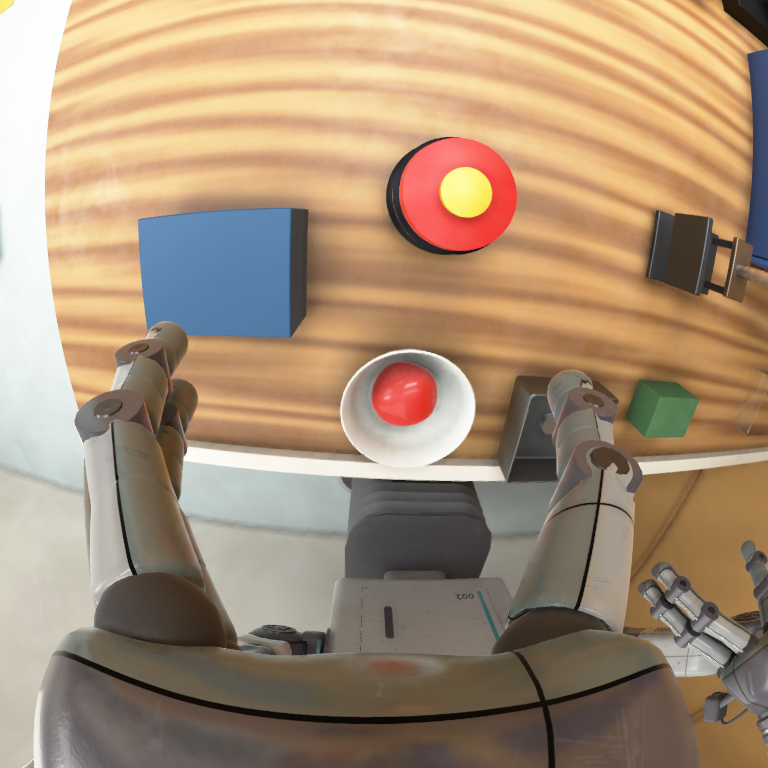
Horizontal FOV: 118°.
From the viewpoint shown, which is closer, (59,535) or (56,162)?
(56,162)

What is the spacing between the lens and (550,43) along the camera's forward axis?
0.265 metres

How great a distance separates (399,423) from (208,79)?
45.9cm

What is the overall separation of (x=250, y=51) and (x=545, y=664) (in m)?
0.490

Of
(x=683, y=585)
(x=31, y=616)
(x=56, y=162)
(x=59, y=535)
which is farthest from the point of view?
(x=59, y=535)

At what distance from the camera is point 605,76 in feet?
0.907

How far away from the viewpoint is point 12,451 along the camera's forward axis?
1639 millimetres

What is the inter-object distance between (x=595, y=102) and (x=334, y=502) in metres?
1.746

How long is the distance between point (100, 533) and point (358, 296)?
37.8cm

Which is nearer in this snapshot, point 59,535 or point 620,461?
point 620,461

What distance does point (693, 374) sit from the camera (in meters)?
0.446

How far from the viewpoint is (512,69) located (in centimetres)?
28.5

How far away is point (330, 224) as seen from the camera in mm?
366

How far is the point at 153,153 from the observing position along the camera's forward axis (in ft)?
1.036

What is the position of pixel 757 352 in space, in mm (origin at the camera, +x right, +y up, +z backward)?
(674, 57, -428)

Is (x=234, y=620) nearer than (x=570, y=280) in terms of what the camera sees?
No

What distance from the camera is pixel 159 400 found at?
0.084m

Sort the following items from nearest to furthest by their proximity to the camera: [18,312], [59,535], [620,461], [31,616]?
[620,461], [31,616], [18,312], [59,535]

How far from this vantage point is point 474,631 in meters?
0.512

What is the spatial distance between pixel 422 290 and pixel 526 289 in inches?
4.79

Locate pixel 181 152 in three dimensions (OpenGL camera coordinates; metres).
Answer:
(-0.228, 0.261, -0.319)

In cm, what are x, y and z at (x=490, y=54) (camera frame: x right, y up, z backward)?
(11.5, 35.5, -27.8)

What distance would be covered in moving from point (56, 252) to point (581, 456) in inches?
23.95
